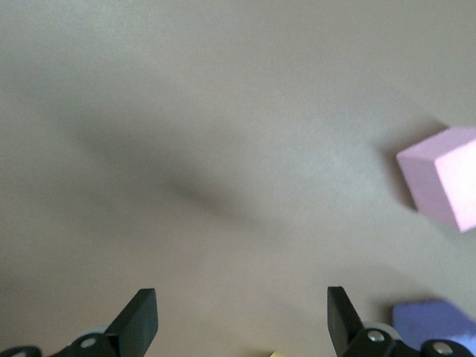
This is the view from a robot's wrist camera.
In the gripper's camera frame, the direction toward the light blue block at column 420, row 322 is down.
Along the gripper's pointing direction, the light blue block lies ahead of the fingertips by 0.109 m.
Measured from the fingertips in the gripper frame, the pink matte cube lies 0.161 m right, 0.055 m up and 0.078 m forward.
